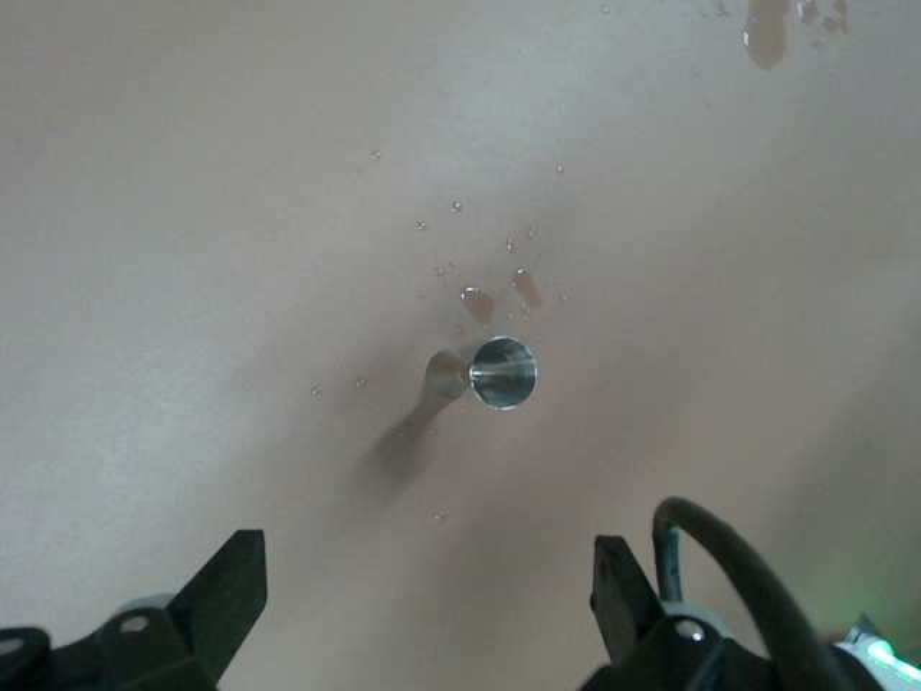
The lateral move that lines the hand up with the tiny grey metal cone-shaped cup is 0.041 m right.
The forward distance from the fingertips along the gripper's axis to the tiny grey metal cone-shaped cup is 0.219 m.
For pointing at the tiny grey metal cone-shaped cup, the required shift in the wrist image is up.
